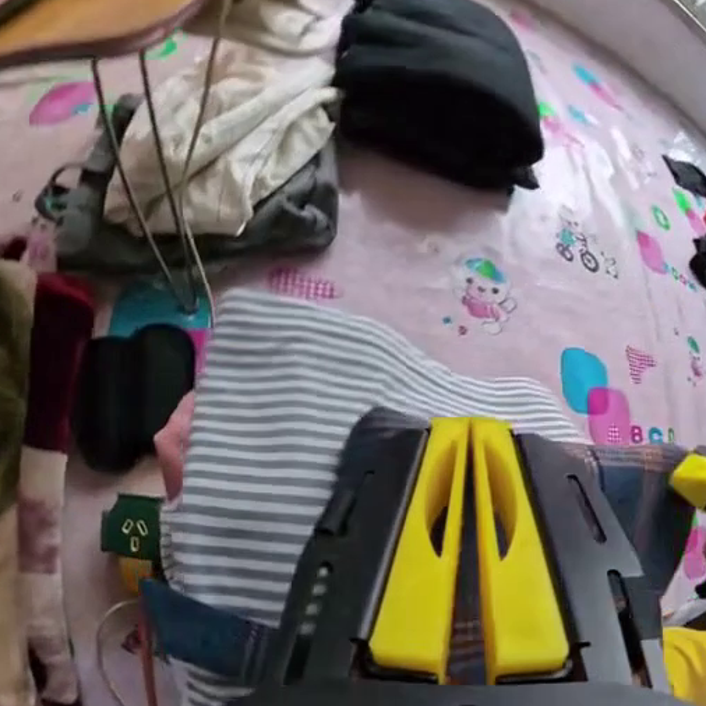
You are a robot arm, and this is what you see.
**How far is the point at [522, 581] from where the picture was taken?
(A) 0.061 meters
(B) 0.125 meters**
(A)

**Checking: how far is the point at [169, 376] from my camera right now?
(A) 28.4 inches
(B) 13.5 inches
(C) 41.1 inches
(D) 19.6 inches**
(D)

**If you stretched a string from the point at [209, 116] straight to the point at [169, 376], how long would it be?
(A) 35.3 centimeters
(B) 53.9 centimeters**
(A)

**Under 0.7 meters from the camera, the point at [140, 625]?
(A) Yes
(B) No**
(A)

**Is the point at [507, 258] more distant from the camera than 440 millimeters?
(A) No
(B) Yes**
(B)

